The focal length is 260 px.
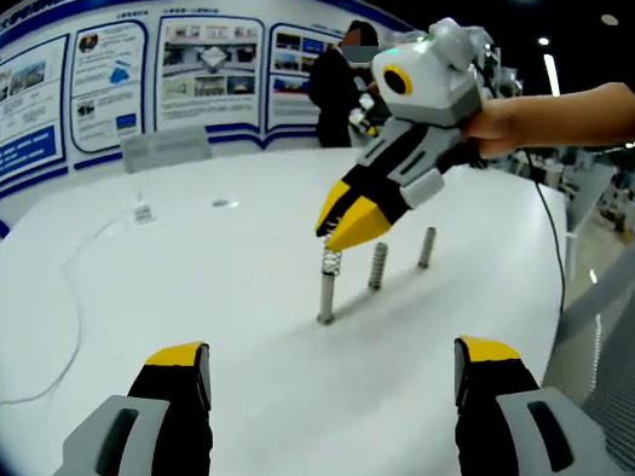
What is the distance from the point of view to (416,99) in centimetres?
16.0

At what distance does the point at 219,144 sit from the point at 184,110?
451 mm

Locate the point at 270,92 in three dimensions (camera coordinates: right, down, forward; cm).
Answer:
(-44.4, -132.4, 204.9)

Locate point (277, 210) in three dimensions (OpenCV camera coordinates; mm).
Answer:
(-78, -53, 498)

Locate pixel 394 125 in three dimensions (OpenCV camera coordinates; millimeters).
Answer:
(70, -102, 208)

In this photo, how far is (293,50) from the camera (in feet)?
6.386

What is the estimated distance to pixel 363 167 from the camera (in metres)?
0.206

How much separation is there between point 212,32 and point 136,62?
2.225ft

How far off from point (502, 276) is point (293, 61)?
2480mm

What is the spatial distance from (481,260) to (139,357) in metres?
0.474

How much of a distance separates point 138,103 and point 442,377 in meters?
2.272

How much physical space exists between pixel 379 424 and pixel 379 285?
16.9cm

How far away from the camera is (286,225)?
44.3 cm

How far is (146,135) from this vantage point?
829 millimetres

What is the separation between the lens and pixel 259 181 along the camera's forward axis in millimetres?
682

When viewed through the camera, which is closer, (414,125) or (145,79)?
(414,125)

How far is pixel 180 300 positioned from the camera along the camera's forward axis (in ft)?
0.843

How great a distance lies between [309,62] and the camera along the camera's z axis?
6.865 feet

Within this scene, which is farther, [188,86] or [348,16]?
[348,16]

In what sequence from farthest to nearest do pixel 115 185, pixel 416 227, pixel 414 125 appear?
pixel 115 185 → pixel 416 227 → pixel 414 125

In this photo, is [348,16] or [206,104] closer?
[206,104]

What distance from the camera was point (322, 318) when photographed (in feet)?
0.802

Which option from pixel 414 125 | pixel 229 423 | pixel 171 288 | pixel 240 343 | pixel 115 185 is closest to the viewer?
pixel 229 423
